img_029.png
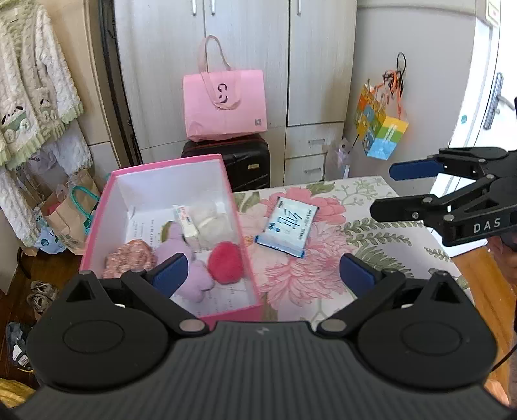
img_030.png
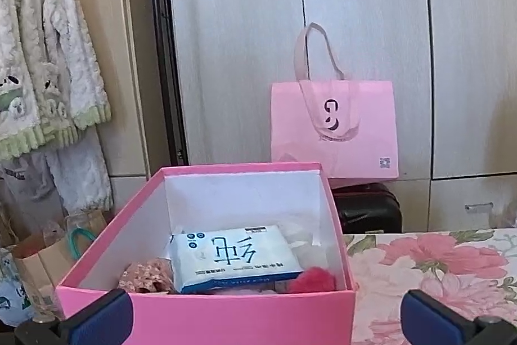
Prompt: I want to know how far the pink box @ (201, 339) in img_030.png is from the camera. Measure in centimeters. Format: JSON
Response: {"estimate_cm": 26.6}

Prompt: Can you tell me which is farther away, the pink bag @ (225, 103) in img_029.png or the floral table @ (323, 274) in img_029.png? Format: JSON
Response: {"estimate": "pink bag"}

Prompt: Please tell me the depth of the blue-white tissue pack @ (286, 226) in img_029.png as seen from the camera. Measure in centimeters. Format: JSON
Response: {"estimate_cm": 41.0}

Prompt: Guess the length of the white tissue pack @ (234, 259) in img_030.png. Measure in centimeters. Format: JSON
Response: {"estimate_cm": 11.7}

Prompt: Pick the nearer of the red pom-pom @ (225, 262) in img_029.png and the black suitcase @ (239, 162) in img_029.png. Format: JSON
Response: {"estimate": "red pom-pom"}

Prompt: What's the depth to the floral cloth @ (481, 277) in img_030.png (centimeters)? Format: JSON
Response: {"estimate_cm": 43.3}

